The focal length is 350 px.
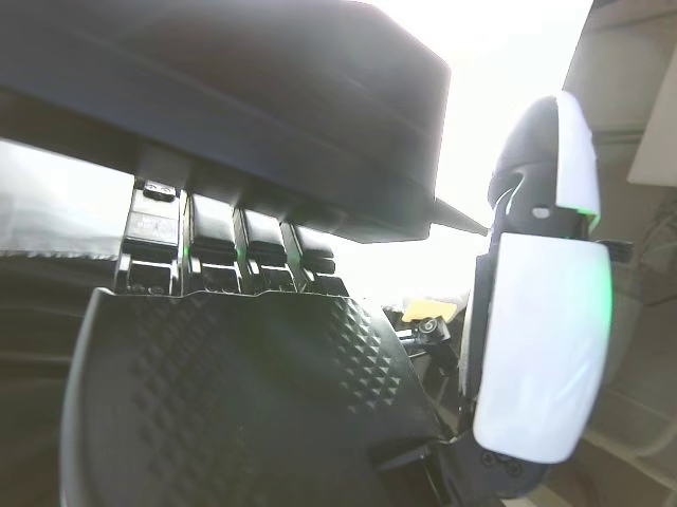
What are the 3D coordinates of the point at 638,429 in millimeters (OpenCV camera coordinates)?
(1481, 773, 1750)

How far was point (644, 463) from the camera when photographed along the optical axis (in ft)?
5.659

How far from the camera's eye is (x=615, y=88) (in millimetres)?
1593

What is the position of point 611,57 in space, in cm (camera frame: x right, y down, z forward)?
(123.6, -104.4, 160.0)

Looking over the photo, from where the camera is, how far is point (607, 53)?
1.611 meters

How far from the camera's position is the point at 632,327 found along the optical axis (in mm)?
1732

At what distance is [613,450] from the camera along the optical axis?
5.893ft

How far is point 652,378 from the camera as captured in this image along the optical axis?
172.4 centimetres

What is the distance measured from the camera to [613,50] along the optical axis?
1.600 metres

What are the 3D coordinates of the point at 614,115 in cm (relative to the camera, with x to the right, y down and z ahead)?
(123.3, -76.2, 159.7)

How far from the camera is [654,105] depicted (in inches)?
59.53

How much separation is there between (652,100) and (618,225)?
564mm

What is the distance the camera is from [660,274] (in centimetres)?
163.7
